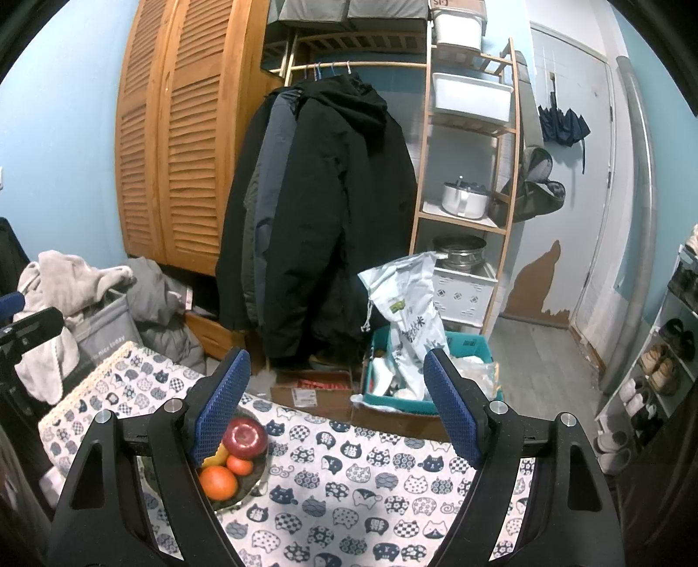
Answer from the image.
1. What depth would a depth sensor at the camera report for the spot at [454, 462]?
38 cm.
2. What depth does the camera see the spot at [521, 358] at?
119 cm.
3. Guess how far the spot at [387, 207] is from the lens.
74 cm.
